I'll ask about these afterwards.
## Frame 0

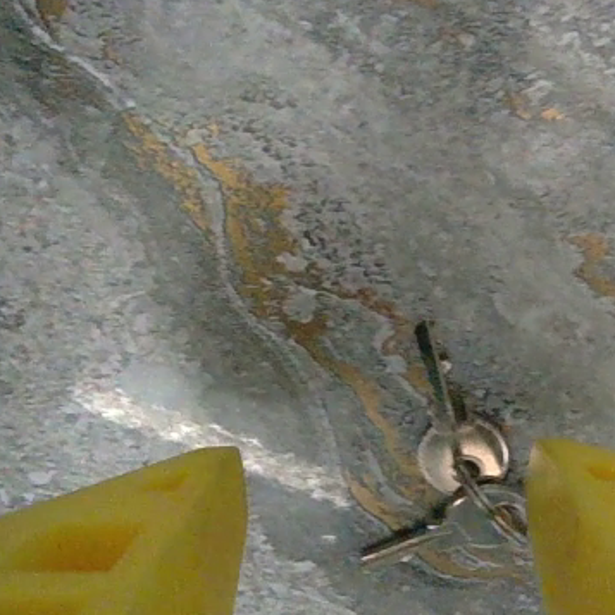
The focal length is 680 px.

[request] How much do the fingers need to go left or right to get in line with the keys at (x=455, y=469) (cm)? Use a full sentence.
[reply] The lateral offset of the keys at (x=455, y=469) from the gripper fingertips is 1.1 cm to the right.
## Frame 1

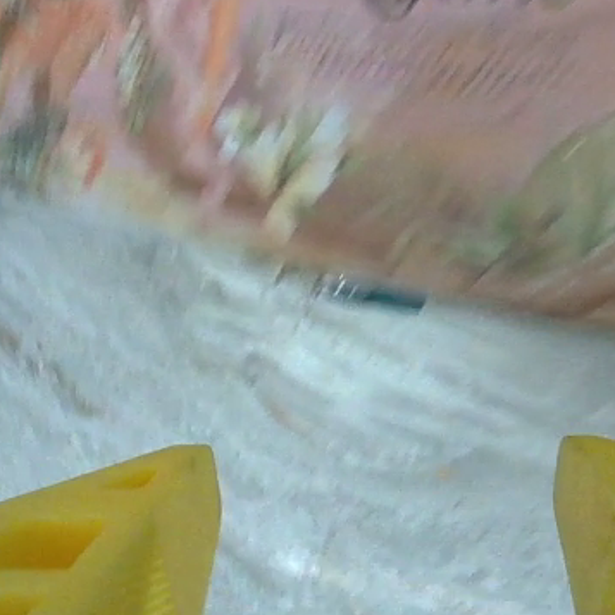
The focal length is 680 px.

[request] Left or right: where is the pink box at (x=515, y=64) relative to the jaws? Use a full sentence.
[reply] To grasp the pink box at (x=515, y=64), the jaws have to slide right.
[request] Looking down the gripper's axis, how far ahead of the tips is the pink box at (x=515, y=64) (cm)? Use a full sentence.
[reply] The forward offset of the pink box at (x=515, y=64) from the gripper's fingertips along the approach axis is 7.7 cm.
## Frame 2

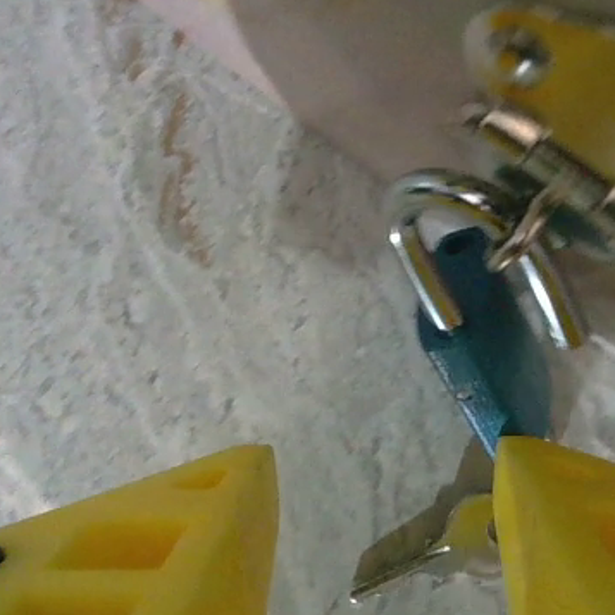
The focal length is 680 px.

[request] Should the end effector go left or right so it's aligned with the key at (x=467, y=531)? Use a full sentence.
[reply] With the gripper as reference, the key at (x=467, y=531) sits to the right.
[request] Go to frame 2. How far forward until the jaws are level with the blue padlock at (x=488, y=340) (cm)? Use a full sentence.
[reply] Only counting the approach direction, the blue padlock at (x=488, y=340) is forward of the fingertip plane by 1.2 cm.
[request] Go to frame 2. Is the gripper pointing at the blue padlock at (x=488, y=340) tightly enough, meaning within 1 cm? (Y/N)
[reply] N.
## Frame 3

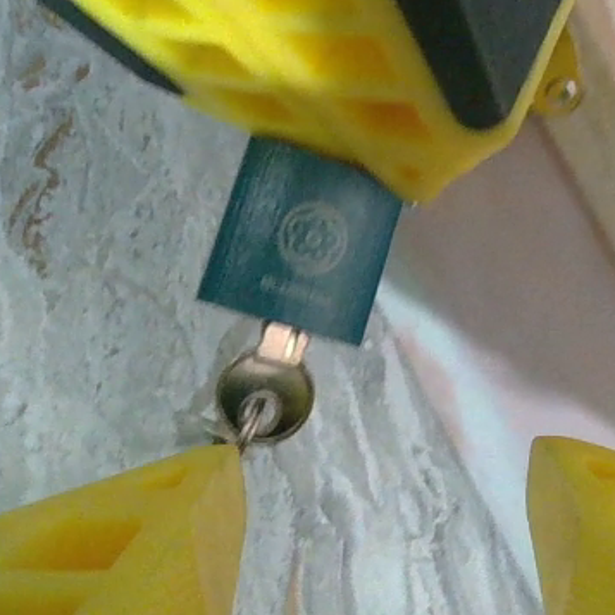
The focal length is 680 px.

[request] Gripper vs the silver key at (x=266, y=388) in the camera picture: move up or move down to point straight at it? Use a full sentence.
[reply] Aiming the end effector at the silver key at (x=266, y=388) requires, in the camera image, a move up.
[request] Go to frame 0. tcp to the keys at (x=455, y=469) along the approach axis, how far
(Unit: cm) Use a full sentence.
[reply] The forward offset of the keys at (x=455, y=469) from the gripper's fingertips along the approach axis is 1.1 cm.
